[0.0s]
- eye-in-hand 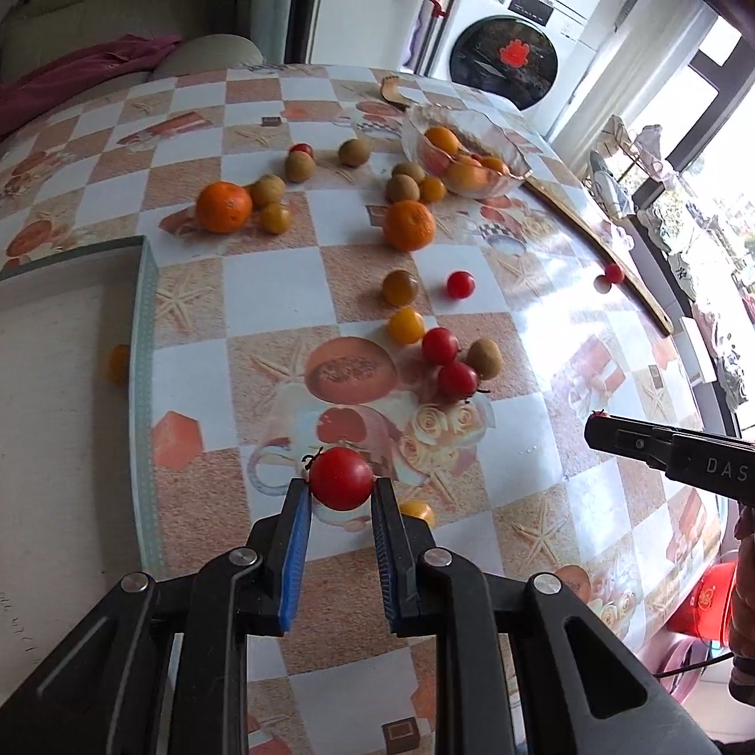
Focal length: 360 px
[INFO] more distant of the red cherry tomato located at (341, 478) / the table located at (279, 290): the table
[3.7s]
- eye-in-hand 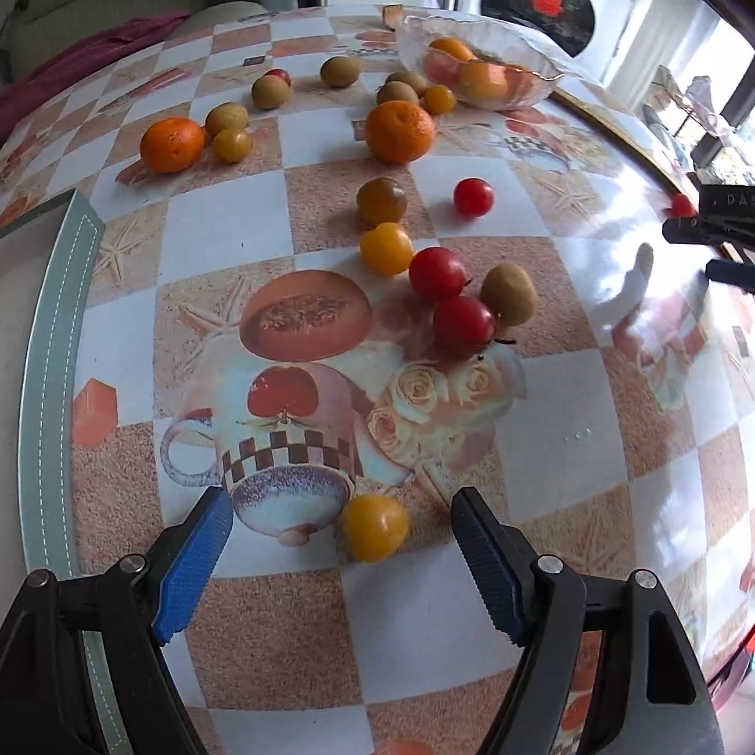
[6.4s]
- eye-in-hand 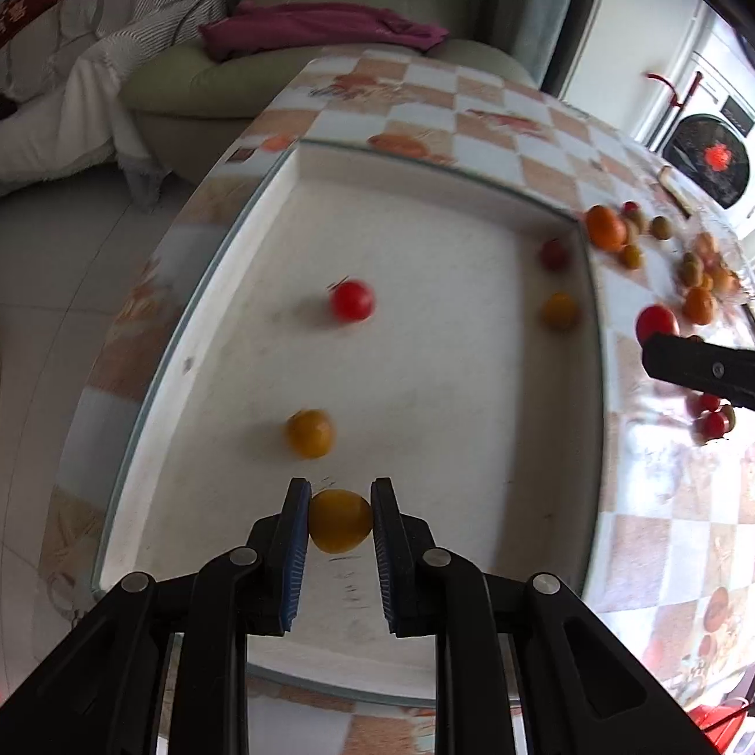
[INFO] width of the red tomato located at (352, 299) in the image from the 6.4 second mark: 0.023 m
